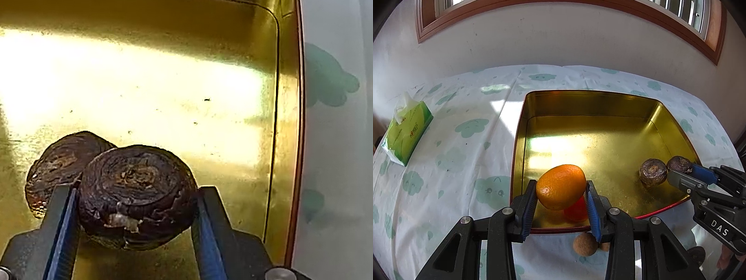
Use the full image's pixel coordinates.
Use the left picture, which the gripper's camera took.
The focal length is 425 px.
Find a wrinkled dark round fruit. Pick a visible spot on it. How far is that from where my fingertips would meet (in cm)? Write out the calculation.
Where the fingertips would meet: at (138, 207), depth ~ 12.9 cm
Wrinkled dark round fruit: at (136, 195), depth ~ 10.8 cm
Ahead = object depth - fingertip depth = 10.8 - 12.9 = -2.1 cm
Right of the fingertips ~ -0.1 cm
Down from the fingertips ~ -0.9 cm
Total distance = sqrt(ahead**2 + right**2 + down**2) = sqrt((-2.1)**2 + (-0.1)**2 + (-0.9)**2) = 2.3 cm
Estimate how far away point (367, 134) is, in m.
0.170
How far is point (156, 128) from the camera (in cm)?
18.0
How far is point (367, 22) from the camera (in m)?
0.212
